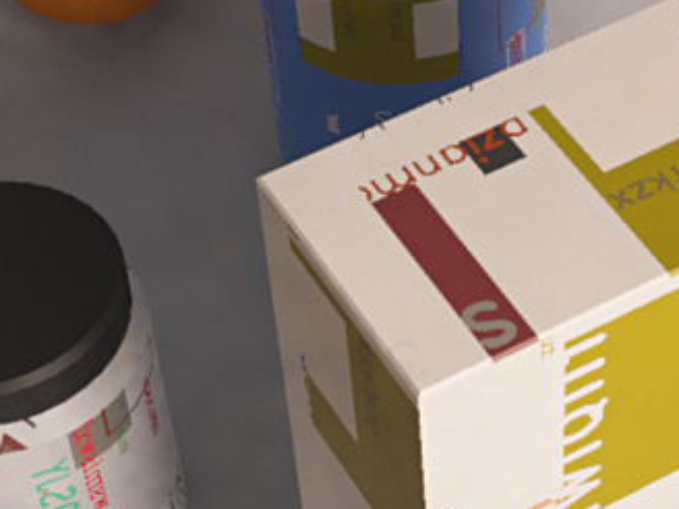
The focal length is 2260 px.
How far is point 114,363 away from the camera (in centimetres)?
54.6

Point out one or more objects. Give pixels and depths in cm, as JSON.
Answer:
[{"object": "jar", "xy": [13, 402], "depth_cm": 52.6}, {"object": "box", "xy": [667, 365], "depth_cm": 42.7}]

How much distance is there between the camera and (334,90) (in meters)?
0.641

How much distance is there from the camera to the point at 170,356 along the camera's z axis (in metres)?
0.656

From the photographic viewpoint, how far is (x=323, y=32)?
62.5 centimetres

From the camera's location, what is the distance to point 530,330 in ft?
1.315

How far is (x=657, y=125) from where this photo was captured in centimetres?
43.2

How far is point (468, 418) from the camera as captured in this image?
40.5 centimetres
